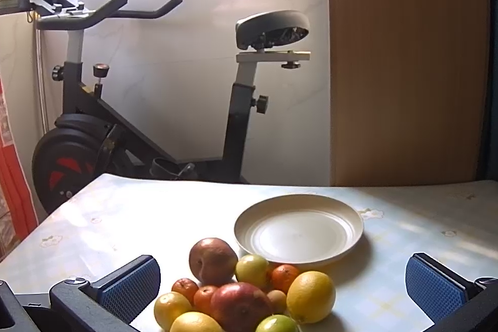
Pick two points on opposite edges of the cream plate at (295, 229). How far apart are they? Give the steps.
Real span ~ 19.4 cm
Opposite edges: (234, 230), (362, 230)
Span in the image = 362 - 234 = 128 px
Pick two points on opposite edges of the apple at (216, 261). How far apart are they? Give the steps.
Real span ~ 6.3 cm
Opposite edges: (188, 261), (237, 261)
Span in the image = 237 - 188 = 49 px
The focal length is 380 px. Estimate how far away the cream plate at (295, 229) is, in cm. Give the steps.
Depth = focal length * real span / span in the image = 380 * 19.4 / 128 = 57.6 cm
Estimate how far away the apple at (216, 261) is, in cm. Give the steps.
Depth = focal length * real span / span in the image = 380 * 6.3 / 49 = 48.9 cm
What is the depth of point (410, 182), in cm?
76.4
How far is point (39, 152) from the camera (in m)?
1.147
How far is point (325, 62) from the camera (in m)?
1.272
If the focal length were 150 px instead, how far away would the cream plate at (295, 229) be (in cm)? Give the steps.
Depth = focal length * real span / span in the image = 150 * 19.4 / 128 = 22.7 cm
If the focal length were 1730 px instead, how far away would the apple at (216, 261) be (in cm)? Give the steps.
Depth = focal length * real span / span in the image = 1730 * 6.3 / 49 = 222.4 cm
